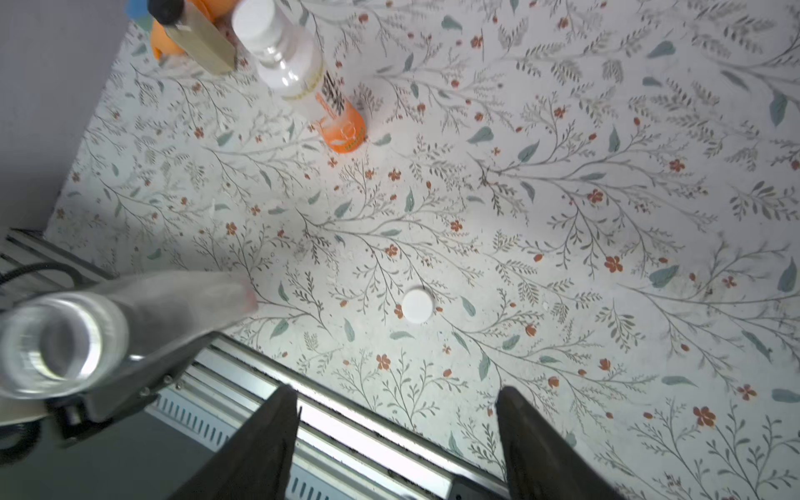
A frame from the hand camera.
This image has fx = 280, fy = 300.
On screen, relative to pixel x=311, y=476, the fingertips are higher.
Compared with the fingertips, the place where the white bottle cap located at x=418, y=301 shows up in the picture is higher.
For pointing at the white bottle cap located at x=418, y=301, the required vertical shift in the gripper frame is down.
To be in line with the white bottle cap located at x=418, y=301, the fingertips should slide 2.4cm to the right.
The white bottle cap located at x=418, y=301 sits 35.2cm from the camera.
